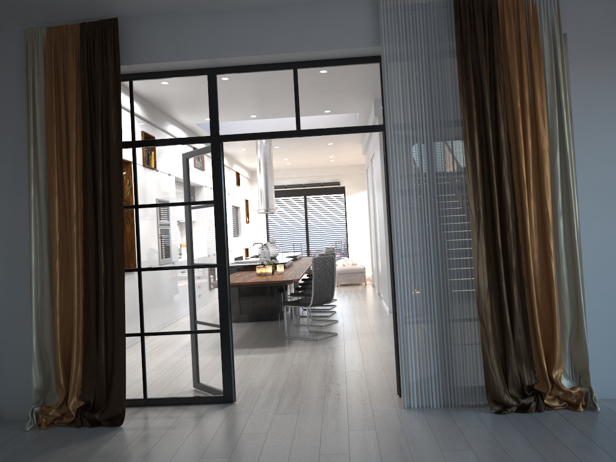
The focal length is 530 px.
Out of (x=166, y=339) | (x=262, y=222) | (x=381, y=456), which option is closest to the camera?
(x=381, y=456)

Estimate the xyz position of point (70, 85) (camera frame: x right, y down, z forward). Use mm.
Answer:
(-1819, -1011, 4087)

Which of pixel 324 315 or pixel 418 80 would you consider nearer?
pixel 418 80

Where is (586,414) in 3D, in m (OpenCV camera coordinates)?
(1.88, 1.33, 3.60)

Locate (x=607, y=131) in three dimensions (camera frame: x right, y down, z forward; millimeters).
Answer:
(2206, -631, 3930)

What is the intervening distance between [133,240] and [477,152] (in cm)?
277

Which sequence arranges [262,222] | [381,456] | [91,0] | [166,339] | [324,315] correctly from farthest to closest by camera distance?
[262,222] → [324,315] → [166,339] → [91,0] → [381,456]

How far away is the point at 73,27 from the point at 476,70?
3.08 metres

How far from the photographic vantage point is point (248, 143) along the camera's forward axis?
11762mm

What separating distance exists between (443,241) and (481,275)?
373 millimetres

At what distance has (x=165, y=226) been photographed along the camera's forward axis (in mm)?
4327

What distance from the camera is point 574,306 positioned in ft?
12.6

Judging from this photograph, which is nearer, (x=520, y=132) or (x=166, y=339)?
(x=520, y=132)

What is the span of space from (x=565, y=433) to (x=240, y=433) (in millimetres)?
2075

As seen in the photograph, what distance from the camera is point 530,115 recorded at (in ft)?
12.8

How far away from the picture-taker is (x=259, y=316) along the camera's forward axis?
26.8 ft

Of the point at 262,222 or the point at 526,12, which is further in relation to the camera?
the point at 262,222

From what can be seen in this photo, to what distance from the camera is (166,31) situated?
4.14 m

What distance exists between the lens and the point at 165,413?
409 centimetres

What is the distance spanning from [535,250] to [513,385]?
0.97 m

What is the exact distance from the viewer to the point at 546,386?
12.2 ft

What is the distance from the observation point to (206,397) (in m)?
4.26

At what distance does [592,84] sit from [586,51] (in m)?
0.25
